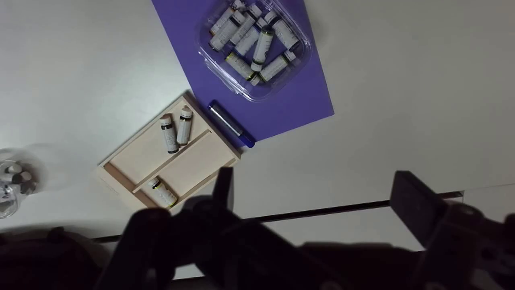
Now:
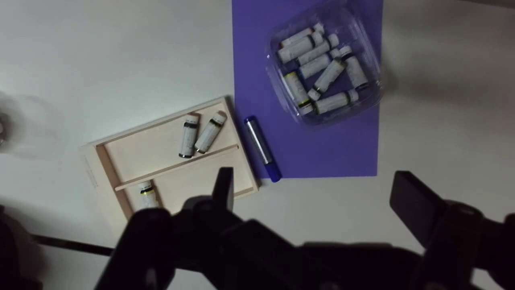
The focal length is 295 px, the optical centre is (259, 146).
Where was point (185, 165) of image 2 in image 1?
[177, 158]
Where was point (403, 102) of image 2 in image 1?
[339, 43]
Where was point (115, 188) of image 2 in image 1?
[132, 191]
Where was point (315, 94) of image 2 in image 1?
[256, 66]
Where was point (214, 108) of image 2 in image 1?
[179, 105]
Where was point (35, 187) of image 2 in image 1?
[76, 207]
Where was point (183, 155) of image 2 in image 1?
[171, 151]
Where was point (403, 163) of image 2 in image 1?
[354, 96]
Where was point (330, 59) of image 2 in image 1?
[259, 31]
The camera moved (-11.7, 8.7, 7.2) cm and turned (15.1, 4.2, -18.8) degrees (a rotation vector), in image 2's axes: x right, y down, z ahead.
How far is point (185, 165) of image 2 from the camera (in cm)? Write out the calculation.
Same point in image 1: (177, 158)
Lens distortion: small
With the camera's turn undone = (177, 158) rotated by (-15.1, -4.2, 18.8) degrees = (138, 205)
Shift in x = 138 - 185 = -47 px
Pixels from centre = 138 - 259 = -121 px
Depth = (focal length * move right - pixels from centre * move ahead) / shift = (295 * (-11.7) - (-121) * 7.2) / (-47) = (-3451.5 - (-871.2)) / (-47) = -2580.3 / (-47) = 54.9 cm
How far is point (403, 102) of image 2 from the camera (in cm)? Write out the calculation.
Same point in image 1: (339, 43)
Lens distortion: small
With the camera's turn undone = (339, 43) rotated by (-15.1, -4.2, 18.8) degrees = (328, 150)
Shift in x = 328 - 403 = -75 px
Pixels from centre = 328 - 259 = 69 px
Depth = (focal length * move right - pixels from centre * move ahead) / shift = (295 * (-11.7) - 69 * 7.2) / (-75) = (-3451.5 - 496.8) / (-75) = -3948.3 / (-75) = 52.6 cm
